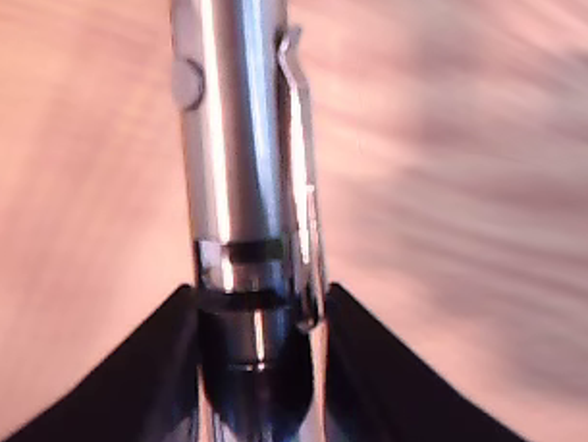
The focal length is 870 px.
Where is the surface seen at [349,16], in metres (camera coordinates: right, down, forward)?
(0.010, -0.038, 0.160)

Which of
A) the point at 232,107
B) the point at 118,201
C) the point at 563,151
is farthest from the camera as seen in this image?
the point at 118,201

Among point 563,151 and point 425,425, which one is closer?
point 425,425

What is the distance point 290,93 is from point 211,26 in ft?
0.046

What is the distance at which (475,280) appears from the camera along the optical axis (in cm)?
16.7

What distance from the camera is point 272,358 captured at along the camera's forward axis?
119mm

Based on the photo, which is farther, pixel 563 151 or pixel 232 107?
pixel 563 151

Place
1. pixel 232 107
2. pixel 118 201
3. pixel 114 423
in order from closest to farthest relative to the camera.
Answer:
pixel 114 423
pixel 232 107
pixel 118 201

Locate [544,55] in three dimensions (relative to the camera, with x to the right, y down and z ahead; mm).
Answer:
(43, -29, 151)

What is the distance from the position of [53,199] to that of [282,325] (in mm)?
92

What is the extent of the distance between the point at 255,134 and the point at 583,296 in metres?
0.078

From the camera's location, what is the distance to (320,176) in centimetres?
17.1

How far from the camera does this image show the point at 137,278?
0.190 metres

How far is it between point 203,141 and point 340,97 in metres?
0.055

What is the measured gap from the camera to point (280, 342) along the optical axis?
0.391ft

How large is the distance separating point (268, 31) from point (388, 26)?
0.051m

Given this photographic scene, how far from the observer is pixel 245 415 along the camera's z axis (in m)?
0.120

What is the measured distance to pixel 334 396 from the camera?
114mm

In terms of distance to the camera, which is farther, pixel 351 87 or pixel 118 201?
pixel 118 201

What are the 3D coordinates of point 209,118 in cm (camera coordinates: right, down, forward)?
(-1.1, -1.3, 11.4)

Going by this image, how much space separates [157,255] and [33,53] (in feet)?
0.168

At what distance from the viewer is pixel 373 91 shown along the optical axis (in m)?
0.163

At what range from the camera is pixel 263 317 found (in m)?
0.118
